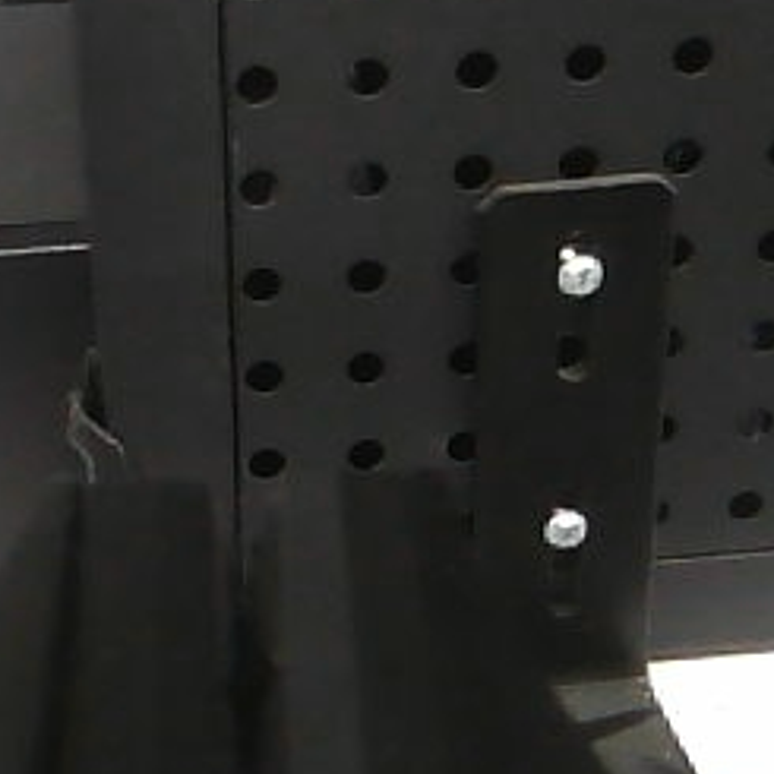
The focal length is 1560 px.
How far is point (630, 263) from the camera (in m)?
0.232
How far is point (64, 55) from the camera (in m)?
0.278
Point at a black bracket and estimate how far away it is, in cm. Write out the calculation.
Pixel: (576, 254)
Edges: (479, 424), (659, 427)
Size in the image = √((659 - 479)² + (427 - 424)²) = 180 px
Physical size ≈ 2.9 cm
Depth = focal length × physical size / size in the image = 1560 × 2.9 / 180 = 25.1 cm
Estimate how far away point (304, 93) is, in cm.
21.9
